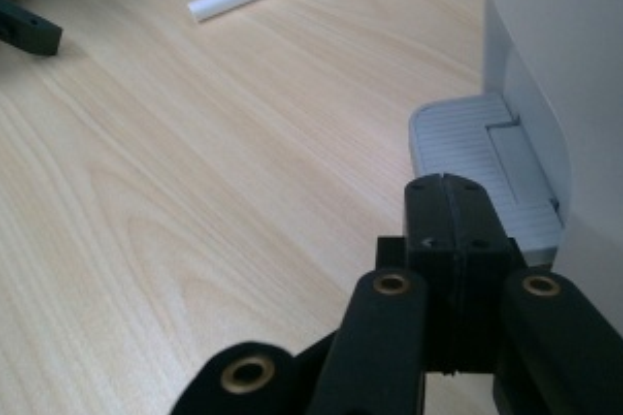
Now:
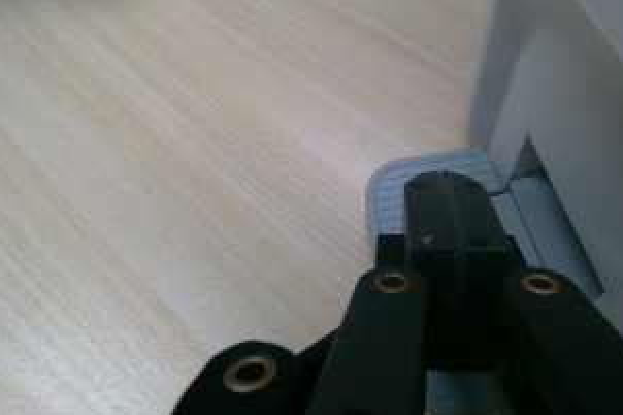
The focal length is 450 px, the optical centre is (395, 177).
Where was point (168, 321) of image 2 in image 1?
[287, 244]
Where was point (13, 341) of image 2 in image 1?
[199, 256]
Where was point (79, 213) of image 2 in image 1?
[227, 183]
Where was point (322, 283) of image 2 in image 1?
[384, 221]
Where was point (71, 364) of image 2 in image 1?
[233, 268]
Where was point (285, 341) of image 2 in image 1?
[361, 255]
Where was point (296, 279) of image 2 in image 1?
[366, 219]
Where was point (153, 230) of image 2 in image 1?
[274, 192]
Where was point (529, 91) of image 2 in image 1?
[512, 82]
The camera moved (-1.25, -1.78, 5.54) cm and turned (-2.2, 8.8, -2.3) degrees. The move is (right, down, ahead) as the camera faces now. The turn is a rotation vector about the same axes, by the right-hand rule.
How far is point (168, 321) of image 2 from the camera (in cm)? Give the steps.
Match in image 1: (287, 244)
Lens distortion: small
Without the rotation = (287, 244) rotated by (2.2, -8.8, 2.3) degrees = (209, 223)
Disparity in y = 223 - 321 = -98 px
Pixels from centre = 223 - 177 = 46 px
Depth = (focal length * move down - pixels from centre * move ahead) / disparity = (450 * (-1.78) - 46 * 5.54) / (-98) = (-801 - 254.84) / (-98) = -1055.84 / (-98) = 10.8 cm
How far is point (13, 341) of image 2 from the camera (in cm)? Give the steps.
Match in image 1: (199, 256)
Lens distortion: small
Without the rotation = (199, 256) rotated by (2.2, -8.8, 2.3) degrees = (109, 234)
Disparity in y = 234 - 341 = -107 px
Pixels from centre = 234 - 177 = 57 px
Depth = (focal length * move down - pixels from centre * move ahead) / disparity = (450 * (-1.78) - 57 * 5.54) / (-107) = (-801 - 315.78) / (-107) = -1116.78 / (-107) = 10.4 cm
